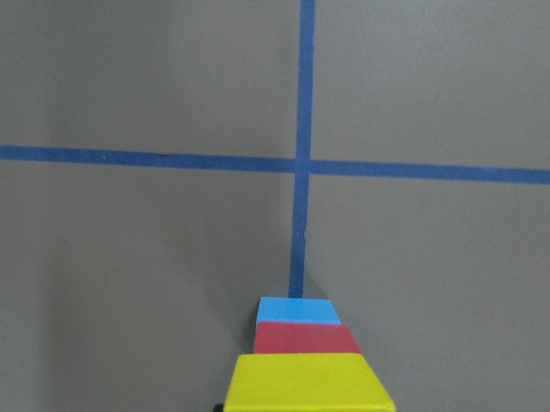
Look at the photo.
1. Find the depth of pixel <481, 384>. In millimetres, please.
275
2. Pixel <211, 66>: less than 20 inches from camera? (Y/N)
Y
